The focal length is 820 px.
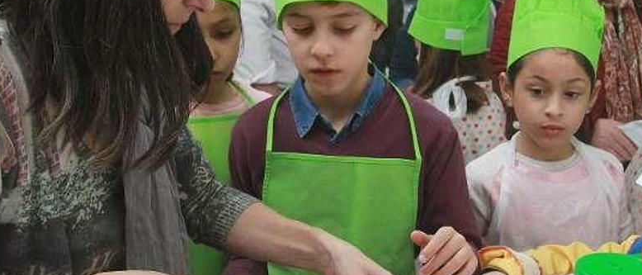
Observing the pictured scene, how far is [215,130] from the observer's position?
5.61 feet

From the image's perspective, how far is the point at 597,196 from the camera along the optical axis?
1.72 metres

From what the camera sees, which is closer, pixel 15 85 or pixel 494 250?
pixel 15 85

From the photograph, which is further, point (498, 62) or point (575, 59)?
point (498, 62)

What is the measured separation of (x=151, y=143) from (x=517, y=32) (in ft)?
3.24

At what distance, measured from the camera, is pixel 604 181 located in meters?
1.74

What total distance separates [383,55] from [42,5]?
2.36 metres

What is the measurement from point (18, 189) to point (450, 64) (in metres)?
1.53

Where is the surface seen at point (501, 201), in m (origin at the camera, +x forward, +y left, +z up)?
(1.72, -0.38, -0.14)

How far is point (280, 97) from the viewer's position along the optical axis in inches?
61.7

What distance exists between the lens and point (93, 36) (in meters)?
0.90

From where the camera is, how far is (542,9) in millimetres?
1743

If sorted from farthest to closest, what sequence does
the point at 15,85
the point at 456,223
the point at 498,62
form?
the point at 498,62
the point at 456,223
the point at 15,85

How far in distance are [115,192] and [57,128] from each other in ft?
0.49

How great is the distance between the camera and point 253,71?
2.51 meters

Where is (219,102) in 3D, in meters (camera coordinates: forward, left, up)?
(1.77, 0.22, 0.07)

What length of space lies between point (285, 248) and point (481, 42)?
3.97 ft

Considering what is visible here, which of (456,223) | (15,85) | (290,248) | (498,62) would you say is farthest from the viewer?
(498,62)

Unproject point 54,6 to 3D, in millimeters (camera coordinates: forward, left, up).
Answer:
(866, 276, 136)

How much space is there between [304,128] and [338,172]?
0.34 feet

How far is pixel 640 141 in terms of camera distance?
78.4 inches

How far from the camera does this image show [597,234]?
1720mm
